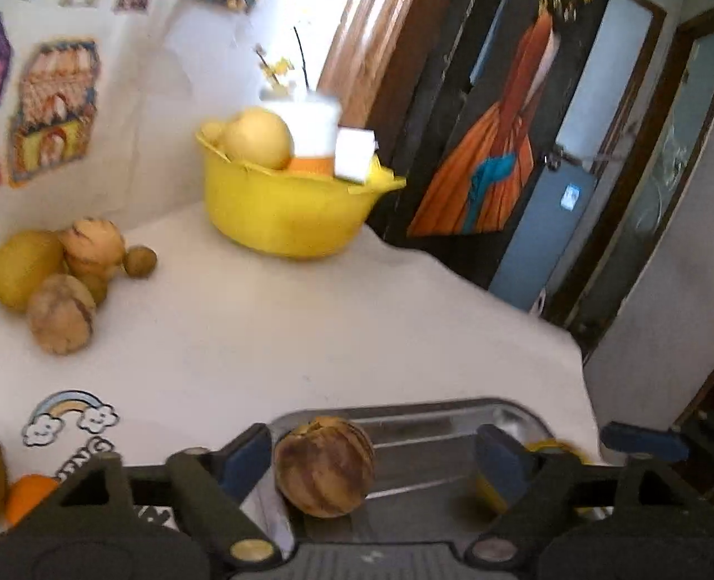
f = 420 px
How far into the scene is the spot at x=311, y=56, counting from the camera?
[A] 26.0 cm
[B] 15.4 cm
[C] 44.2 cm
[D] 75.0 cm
[C] 44.2 cm

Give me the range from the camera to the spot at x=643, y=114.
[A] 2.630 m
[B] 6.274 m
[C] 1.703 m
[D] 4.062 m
[C] 1.703 m

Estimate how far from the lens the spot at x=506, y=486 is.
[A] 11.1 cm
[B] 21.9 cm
[A] 11.1 cm

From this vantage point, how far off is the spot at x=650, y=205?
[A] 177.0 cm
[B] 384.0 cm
[A] 177.0 cm

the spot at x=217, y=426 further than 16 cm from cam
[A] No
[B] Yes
[B] Yes

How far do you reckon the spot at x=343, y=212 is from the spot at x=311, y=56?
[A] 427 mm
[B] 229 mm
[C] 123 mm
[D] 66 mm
[B] 229 mm

